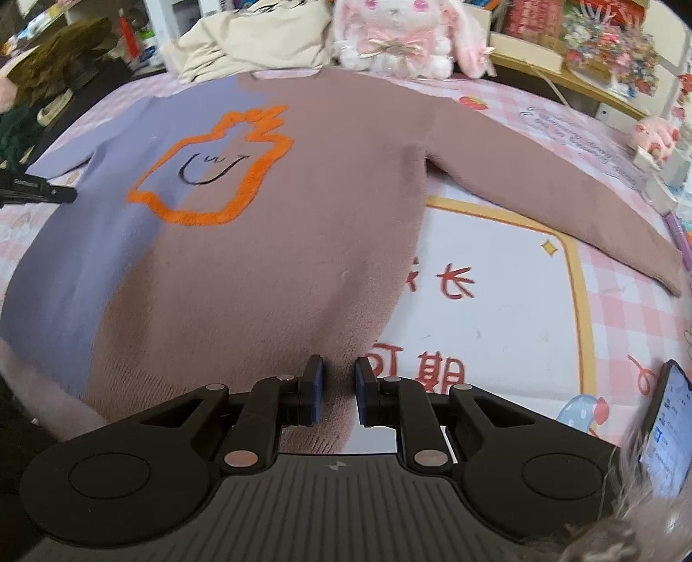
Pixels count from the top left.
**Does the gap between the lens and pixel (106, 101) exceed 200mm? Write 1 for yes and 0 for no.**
1

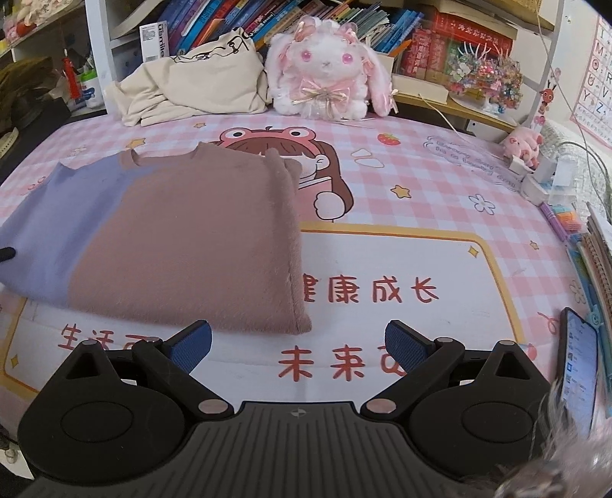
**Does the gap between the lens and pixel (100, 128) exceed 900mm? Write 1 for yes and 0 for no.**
0

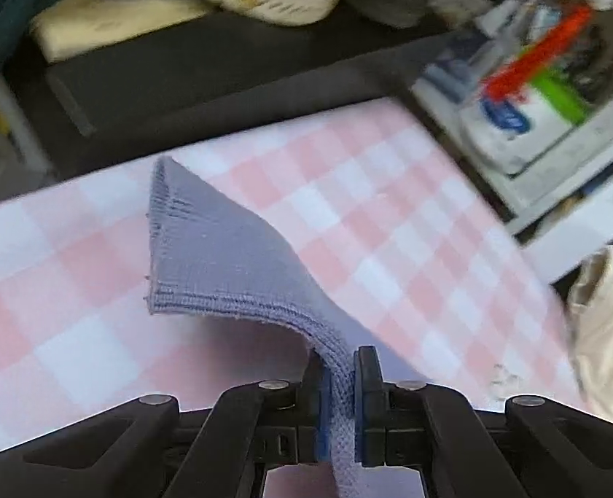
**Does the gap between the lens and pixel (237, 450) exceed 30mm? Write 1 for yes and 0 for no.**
1

